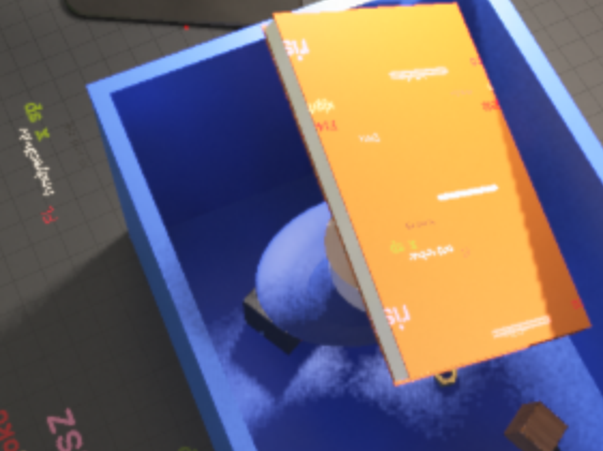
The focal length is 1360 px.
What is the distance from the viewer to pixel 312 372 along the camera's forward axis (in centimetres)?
107.0

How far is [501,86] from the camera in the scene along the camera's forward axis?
1010 mm

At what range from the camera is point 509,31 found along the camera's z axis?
952 mm

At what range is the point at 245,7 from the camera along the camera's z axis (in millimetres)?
1225

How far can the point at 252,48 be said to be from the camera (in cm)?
95.9

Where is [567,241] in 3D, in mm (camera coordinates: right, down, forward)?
(194, 11, 1000)

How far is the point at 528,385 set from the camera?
106.2cm

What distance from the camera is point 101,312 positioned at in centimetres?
110.0

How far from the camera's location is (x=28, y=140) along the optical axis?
1.176 metres

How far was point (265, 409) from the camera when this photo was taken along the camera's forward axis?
41.63 inches
